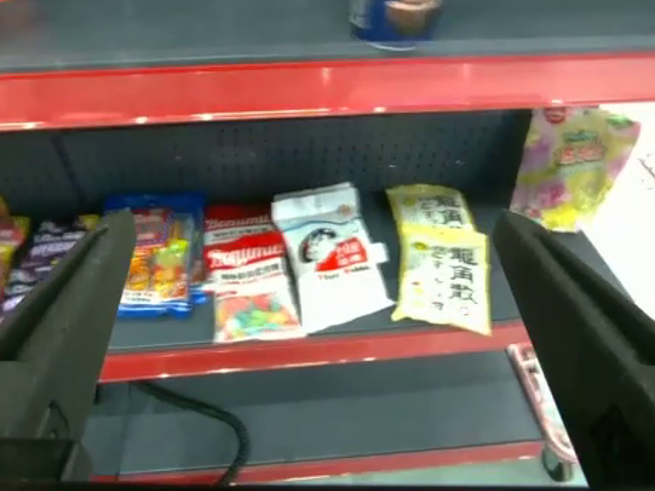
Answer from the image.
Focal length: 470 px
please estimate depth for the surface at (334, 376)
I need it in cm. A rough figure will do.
That's 104cm.

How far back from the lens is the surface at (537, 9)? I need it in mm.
About 439mm from the camera.

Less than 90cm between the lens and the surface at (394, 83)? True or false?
true

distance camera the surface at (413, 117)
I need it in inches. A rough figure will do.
Maybe 31in.

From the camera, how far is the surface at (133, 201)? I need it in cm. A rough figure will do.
75cm.

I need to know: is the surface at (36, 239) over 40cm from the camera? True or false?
true

